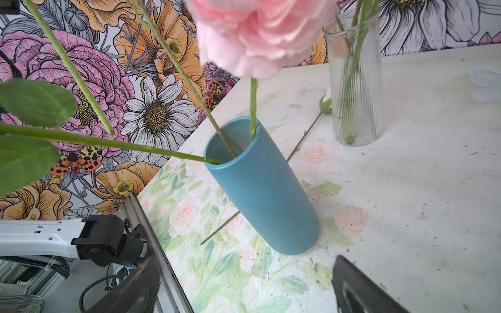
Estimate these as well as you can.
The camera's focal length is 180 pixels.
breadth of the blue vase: 3.0 in
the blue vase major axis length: 8.5 in
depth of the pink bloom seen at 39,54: 18.7 in
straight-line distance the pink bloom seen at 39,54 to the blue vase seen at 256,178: 27.8 in
